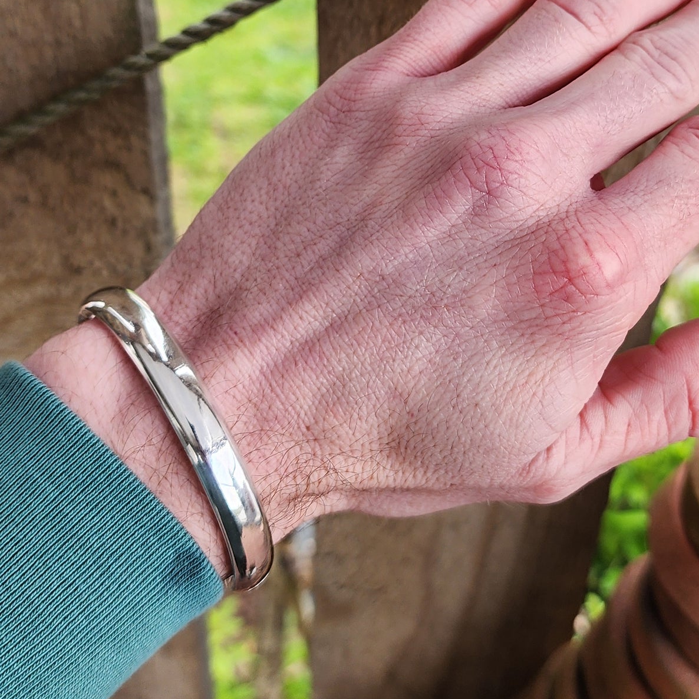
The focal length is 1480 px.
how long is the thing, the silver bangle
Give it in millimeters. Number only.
65
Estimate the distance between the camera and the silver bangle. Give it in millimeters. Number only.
295
